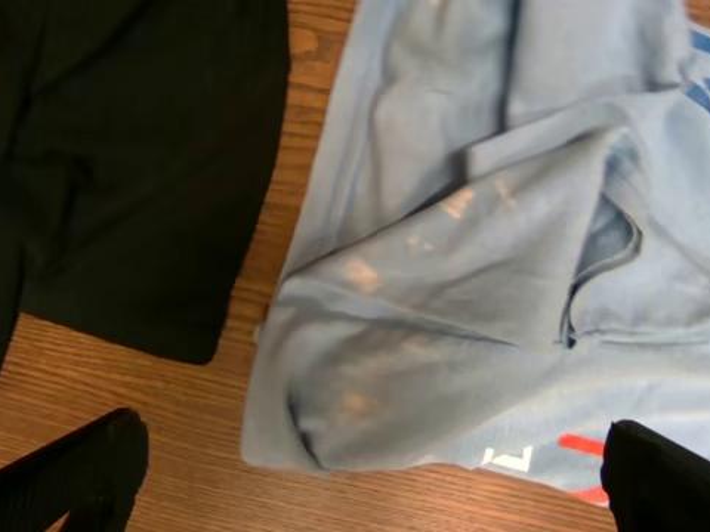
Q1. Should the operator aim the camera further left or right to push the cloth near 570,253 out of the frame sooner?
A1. left

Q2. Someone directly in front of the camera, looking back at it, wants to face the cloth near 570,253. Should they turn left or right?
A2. left

